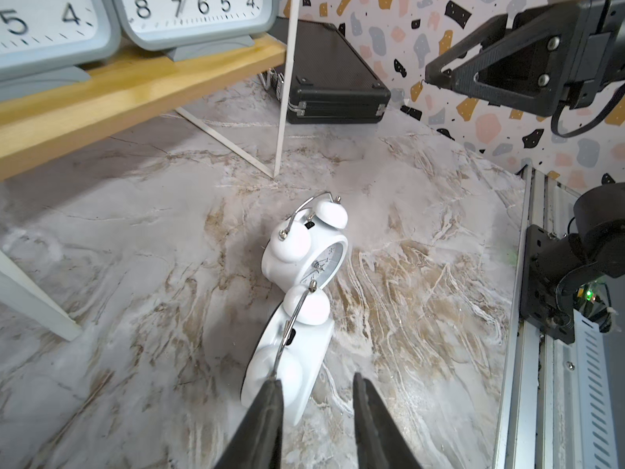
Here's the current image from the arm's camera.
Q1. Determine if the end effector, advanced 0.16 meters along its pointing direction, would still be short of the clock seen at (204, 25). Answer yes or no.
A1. yes

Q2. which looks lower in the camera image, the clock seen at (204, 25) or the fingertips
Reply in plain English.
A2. In the camera image, the fingertips appear lower than the clock seen at (204, 25).

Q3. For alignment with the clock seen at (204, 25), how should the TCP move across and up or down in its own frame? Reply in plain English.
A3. The offset is 0.094 meters to the left and 0.139 meters up.

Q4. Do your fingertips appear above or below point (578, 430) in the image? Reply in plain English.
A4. The fingertips appear above point (578, 430) in the image.

